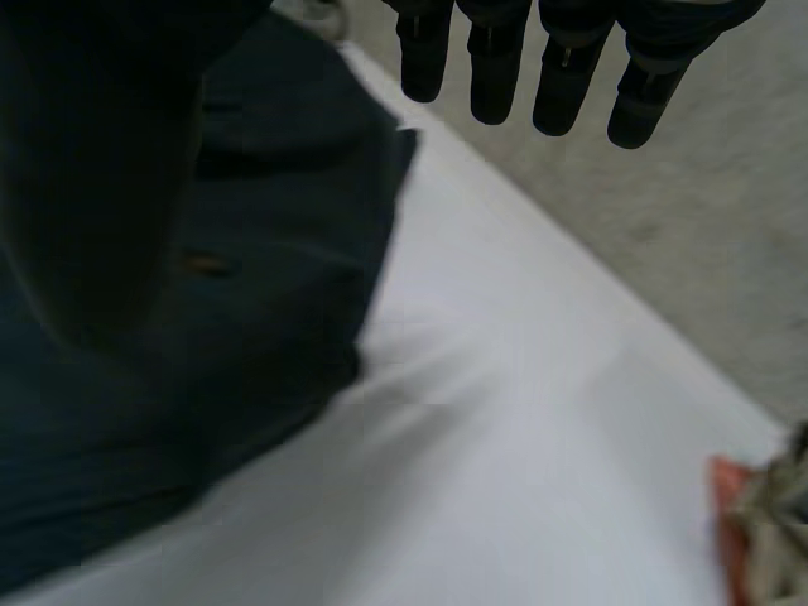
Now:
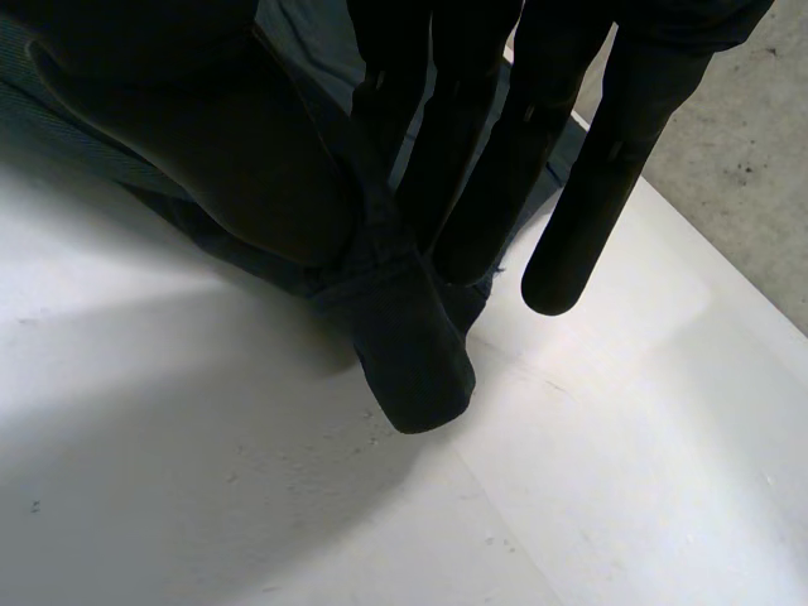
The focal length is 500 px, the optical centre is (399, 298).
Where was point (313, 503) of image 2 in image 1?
[352, 537]
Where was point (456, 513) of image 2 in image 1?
[437, 535]
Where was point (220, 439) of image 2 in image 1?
[294, 504]
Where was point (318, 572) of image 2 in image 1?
[361, 578]
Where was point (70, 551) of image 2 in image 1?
[232, 576]
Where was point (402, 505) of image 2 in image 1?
[403, 534]
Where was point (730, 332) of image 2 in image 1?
[639, 372]
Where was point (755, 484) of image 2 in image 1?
[649, 494]
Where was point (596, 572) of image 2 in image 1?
[530, 565]
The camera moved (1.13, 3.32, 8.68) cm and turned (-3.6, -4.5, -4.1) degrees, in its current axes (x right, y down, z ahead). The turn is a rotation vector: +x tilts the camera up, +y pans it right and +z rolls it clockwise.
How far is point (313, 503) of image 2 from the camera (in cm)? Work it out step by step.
In image 1: (352, 537)
Lens distortion: small
Corrected for the turn = (352, 537) rotated by (3.6, 4.5, 4.1) degrees = (377, 496)
Disparity in x = 377 - 313 = 64 px
Pixels from centre = 377 - 399 = -22 px
Depth = (focal length * move right - pixels from centre * move ahead) / disparity = (500 * 1.13 - (-22) * 8.68) / 64 = (565 - (-190.96)) / 64 = 755.96 / 64 = 11.8 cm
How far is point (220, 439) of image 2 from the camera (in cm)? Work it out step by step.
In image 1: (294, 504)
Lens distortion: small
Corrected for the turn = (294, 504) rotated by (3.6, 4.5, 4.1) degrees = (324, 459)
Disparity in x = 324 - 220 = 104 px
Pixels from centre = 324 - 399 = -75 px
Depth = (focal length * move right - pixels from centre * move ahead) / disparity = (500 * 1.13 - (-75) * 8.68) / 104 = (565 - (-651)) / 104 = 1216 / 104 = 11.7 cm
